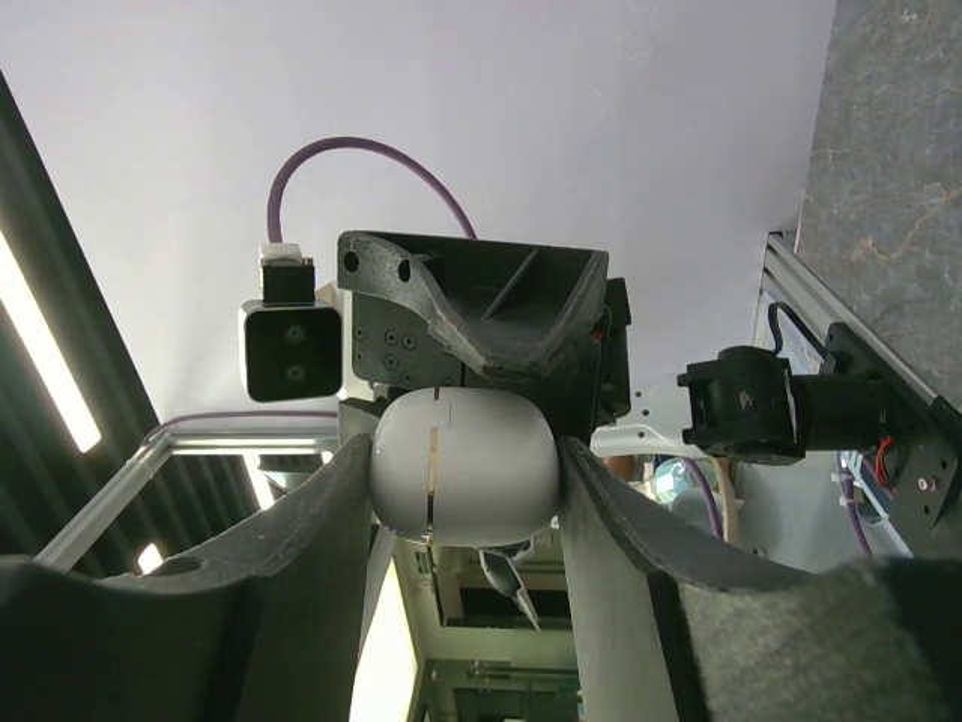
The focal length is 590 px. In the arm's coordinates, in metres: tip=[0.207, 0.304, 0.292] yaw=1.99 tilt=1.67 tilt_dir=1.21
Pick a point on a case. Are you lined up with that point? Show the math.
Case: pixel (466, 467)
Going straight down, the gripper lands: right of the picture
Error right in the picture: about -0.019 m
Error up in the picture: about 0.001 m
Picture right, in the arm's axes = (cos(yaw), sin(yaw)) = (cos(1.99), sin(1.99)) = (-0.407, 0.913)
Picture up, in the arm's axes = (-sin(yaw), cos(yaw)) = (-0.913, -0.407)
Move = error right * picture right + error up * picture up = -0.019 * (-0.407, 0.913) + 0.001 * (-0.913, -0.407) = (0.007, -0.018) m
Target = tip + move = (0.207, 0.304) + (0.007, -0.018) = (0.214, 0.286) m
Distance to move = sqrt(0.007^2 + (-0.018)^2) = 0.019 m
Lined up (within 0.02 m)? 0.019 < 0.02, so yes
